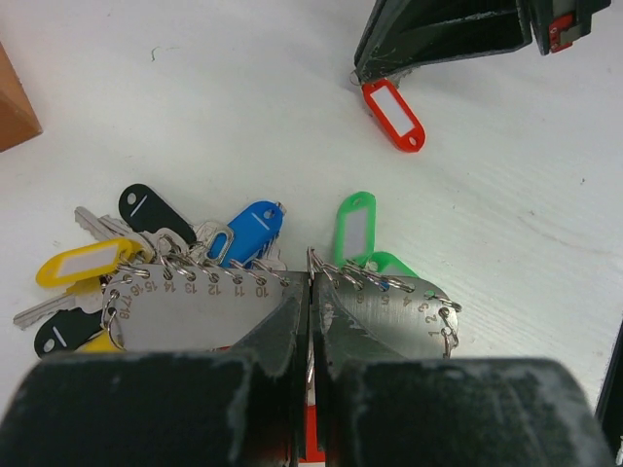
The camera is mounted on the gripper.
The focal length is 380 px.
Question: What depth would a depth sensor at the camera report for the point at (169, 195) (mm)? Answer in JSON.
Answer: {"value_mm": 204}

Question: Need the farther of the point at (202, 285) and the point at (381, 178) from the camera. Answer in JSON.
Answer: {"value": "point at (381, 178)"}

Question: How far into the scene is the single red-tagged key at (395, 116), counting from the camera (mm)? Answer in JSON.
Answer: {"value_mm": 216}

